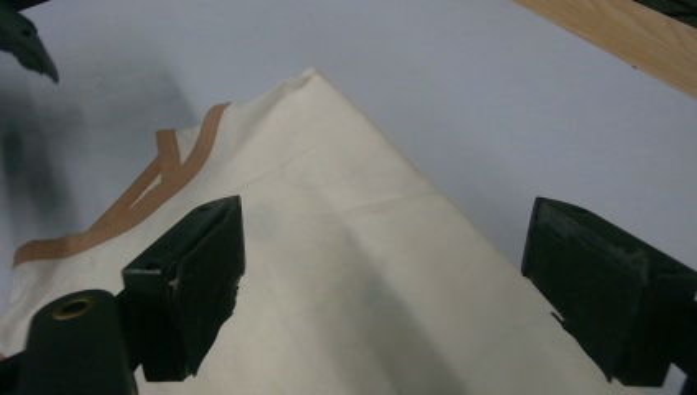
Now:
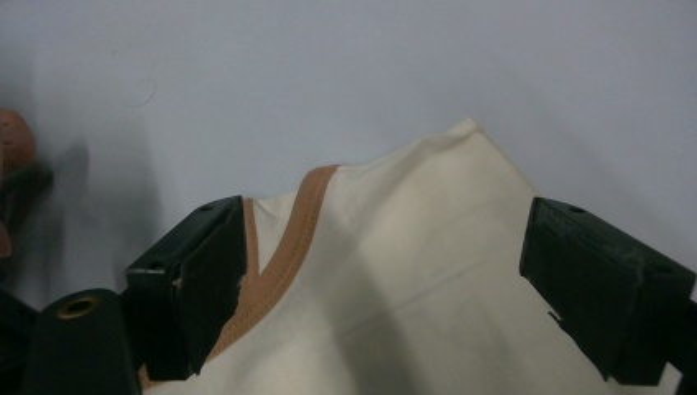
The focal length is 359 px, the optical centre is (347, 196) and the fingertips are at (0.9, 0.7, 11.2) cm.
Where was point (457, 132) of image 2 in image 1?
[304, 76]
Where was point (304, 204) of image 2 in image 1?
[208, 130]
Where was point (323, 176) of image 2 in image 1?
[219, 111]
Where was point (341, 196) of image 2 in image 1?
[230, 126]
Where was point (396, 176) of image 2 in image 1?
[266, 108]
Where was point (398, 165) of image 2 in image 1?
[267, 101]
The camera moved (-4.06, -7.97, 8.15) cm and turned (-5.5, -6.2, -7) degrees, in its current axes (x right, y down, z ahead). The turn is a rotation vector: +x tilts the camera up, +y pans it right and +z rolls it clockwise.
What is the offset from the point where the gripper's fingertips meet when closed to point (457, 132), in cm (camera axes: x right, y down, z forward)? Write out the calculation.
Match in image 1: (304, 76)
Lens distortion: small
With the camera's turn undone = (304, 76) rotated by (5.5, 6.2, 7) degrees = (360, 35)
Disparity in x = 360 − 457 = -97 px
Pixels from centre = 360 − 347 = 13 px
Depth = (focal length × move right − pixels from centre × move ahead) / disparity = (359 × (-4.06) − 13 × 8.15) / (-97) = (-1457.54 − 105.95) / (-97) = -1563.49 / (-97) = 16.1 cm
Right of the camera = (x − centre x) × depth / focal length = (457 − 347) × 16.1 / 359 = 4.9 cm
Down from the camera = (y − centre y) × depth / focal length = (132 − 196) × 16.1 / 359 = -2.9 cm
From the fingertips = (right, down, depth) − fingertips = (4.9, -2.9, 16.1) − (0.9, 0.7, 11.2) = (4.0, -3.6, 4.9) cm
Would the fingertips close on that exact spot? no
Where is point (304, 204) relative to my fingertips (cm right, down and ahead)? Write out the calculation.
Match in image 1: (208, 130)
Lens distortion: small
With the camera's turn undone = (208, 130) rotated by (5.5, 6.2, 7) degrees = (259, 82)
Disparity in y = 82 − 204 = -122 px
Pixels from centre = 82 − 196 = -114 px
Depth = (focal length × move down − pixels from centre × move ahead) / disparity = (359 × (-7.97) − (-114) × 8.15) / (-122) = (-2861.23 − (-929.1)) / (-122) = -1932.13 / (-122) = 15.8 cm
Right of the camera = (x − centre x) × depth / focal length = (304 − 347) × 15.8 / 359 = -1.9 cm
Down from the camera = (y − centre y) × depth / focal length = (204 − 196) × 15.8 / 359 = 0.4 cm
From the fingertips = (right, down, depth) − fingertips = (-1.9, 0.4, 15.8) − (0.9, 0.7, 11.2) = (-2.8, -0.3, 4.6) cm
Would the fingertips close on that exact spot? no
